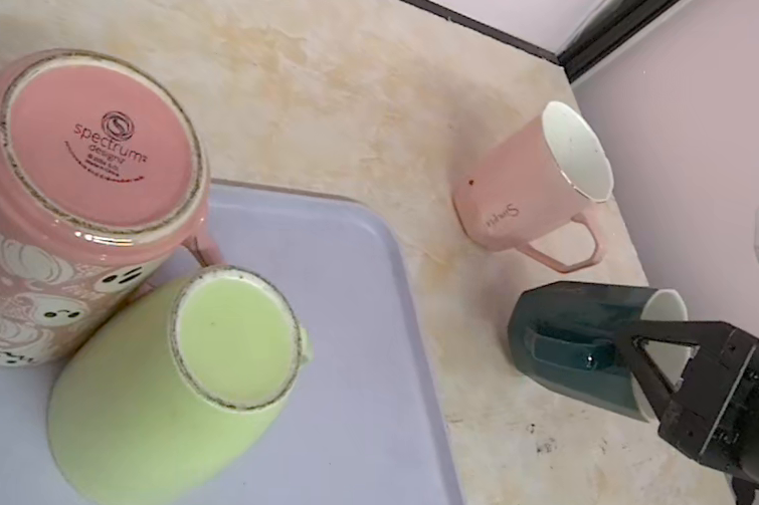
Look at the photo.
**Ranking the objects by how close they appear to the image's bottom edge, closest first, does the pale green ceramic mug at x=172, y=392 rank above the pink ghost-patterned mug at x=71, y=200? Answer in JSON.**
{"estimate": "yes"}

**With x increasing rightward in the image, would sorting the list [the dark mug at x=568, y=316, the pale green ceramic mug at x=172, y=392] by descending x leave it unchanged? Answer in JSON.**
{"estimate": "yes"}

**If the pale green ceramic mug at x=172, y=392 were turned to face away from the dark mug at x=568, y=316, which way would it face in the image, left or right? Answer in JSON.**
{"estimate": "left"}

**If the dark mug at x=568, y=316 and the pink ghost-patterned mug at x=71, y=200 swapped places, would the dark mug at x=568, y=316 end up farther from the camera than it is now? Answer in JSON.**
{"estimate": "no"}

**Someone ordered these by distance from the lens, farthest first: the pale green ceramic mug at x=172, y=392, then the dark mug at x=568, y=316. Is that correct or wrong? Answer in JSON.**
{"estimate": "wrong"}

